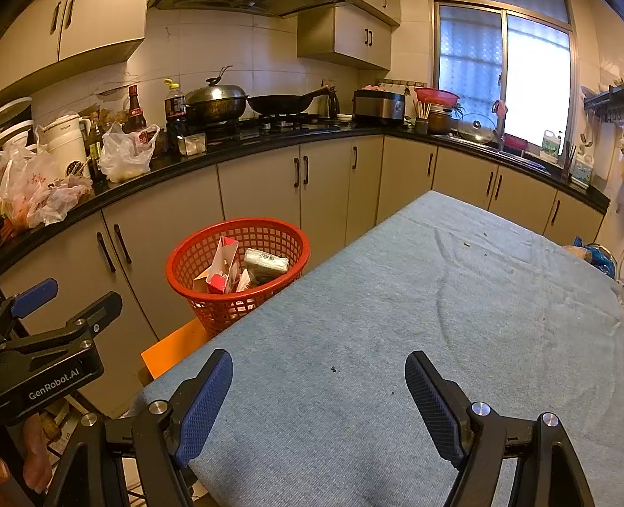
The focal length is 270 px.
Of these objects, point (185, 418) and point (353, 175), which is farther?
point (353, 175)

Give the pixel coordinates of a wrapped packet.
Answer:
[264, 261]

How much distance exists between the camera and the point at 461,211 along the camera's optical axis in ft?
1.731

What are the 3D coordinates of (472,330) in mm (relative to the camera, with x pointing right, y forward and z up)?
(175, 242, -79)

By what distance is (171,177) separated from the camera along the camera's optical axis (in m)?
0.674

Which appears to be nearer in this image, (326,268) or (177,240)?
(326,268)

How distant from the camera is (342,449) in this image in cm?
14.8

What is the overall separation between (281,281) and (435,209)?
386mm

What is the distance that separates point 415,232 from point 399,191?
1315 mm

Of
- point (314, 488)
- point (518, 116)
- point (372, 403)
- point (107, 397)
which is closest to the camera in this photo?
point (314, 488)

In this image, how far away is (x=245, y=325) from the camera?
0.812ft

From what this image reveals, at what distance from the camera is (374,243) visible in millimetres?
385

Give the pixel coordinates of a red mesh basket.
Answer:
(197, 259)

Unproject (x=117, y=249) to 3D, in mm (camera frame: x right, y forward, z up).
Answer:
(-551, 609, 26)

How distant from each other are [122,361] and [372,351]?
2.941 ft

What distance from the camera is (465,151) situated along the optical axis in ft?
4.030

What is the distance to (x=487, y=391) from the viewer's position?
0.177 m

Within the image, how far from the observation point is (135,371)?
748 mm

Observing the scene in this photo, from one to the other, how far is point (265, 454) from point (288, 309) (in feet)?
0.485
